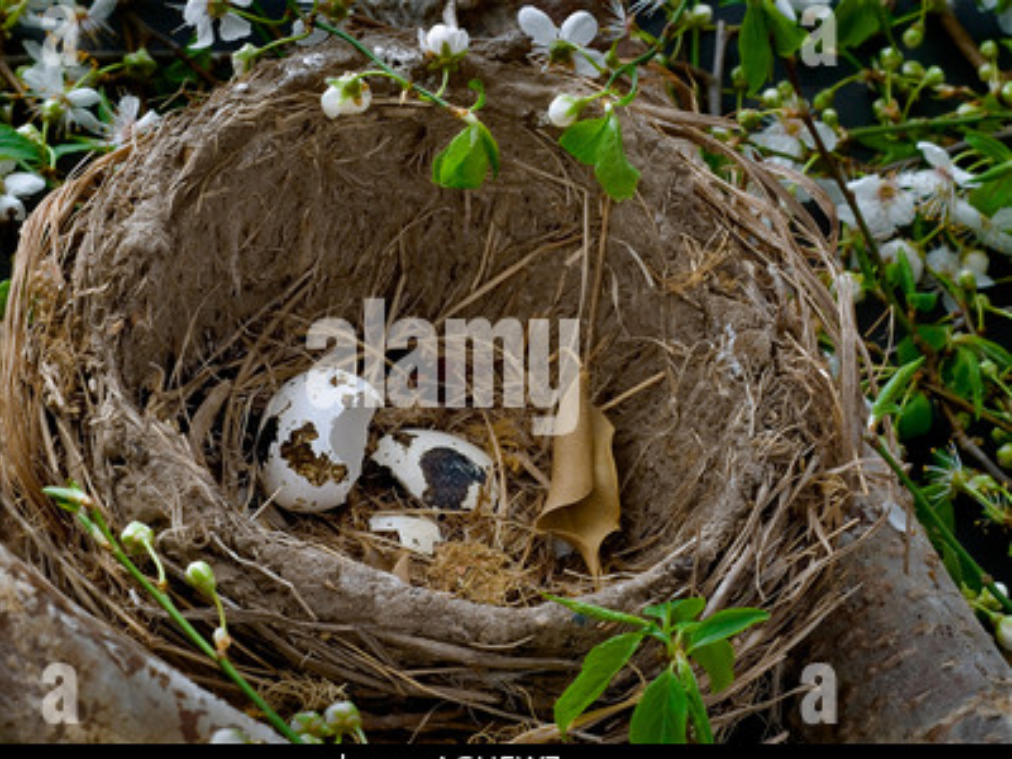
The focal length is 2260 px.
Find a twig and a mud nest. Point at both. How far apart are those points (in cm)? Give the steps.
Twig: pixel (833, 165), depth ≈ 42.4 cm
Mud nest: pixel (355, 228), depth ≈ 41.6 cm
Offset across the image ≈ 9.0 cm
Depth offset = 42.4 - 41.6 = 0.8 cm
Distance = √(offset across the image² + depth offset²) = √(9.0² + 0.8²) = 9.0 cm
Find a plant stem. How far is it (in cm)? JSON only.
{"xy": [191, 628], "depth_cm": 31.7}
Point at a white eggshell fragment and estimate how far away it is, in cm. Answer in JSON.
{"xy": [314, 438], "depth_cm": 39.3}
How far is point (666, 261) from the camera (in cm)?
39.6
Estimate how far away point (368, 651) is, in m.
0.347
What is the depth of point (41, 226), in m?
0.376
